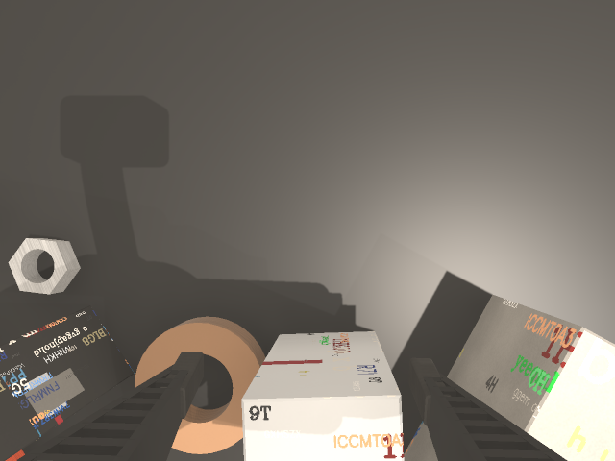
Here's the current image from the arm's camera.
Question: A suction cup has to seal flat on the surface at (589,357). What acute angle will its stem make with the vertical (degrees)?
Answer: Approximately 0°.

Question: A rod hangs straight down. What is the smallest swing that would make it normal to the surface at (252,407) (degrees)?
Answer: Approximately 1°.

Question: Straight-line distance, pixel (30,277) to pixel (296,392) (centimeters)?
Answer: Approximately 16.8 centimetres.

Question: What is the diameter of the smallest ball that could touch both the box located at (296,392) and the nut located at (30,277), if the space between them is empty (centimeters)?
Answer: Approximately 10.6 centimetres.

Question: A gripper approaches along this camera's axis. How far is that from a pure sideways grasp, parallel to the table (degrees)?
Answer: Approximately 87°.

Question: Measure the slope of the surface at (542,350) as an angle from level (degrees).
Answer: Approximately 90°.

